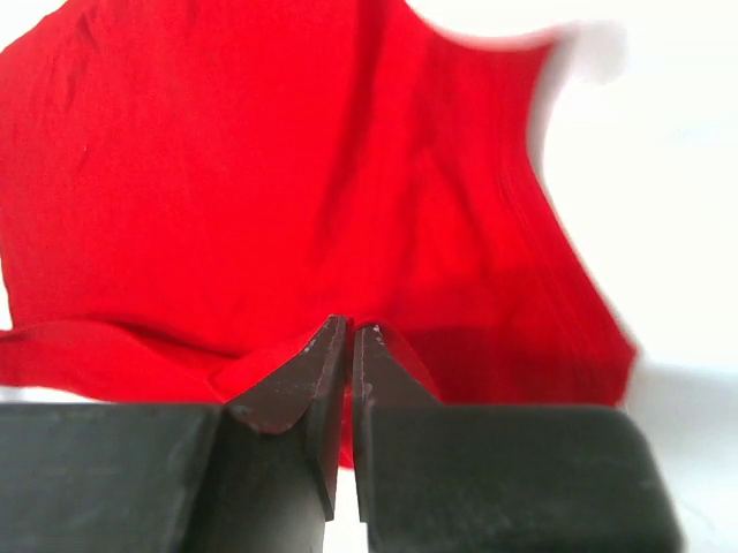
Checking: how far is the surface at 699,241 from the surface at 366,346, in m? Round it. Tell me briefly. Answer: The surface at 699,241 and the surface at 366,346 are 0.14 m apart.
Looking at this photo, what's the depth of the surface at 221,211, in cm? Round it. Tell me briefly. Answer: The camera sees the surface at 221,211 at a depth of 30 cm.
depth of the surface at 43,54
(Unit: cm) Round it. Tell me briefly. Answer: The distance between the lens and the surface at 43,54 is 39 cm.
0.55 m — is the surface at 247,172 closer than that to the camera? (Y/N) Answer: Y
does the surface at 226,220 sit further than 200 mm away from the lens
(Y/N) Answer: Y
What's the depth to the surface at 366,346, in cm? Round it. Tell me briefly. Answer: The camera is separated from the surface at 366,346 by 12 cm.
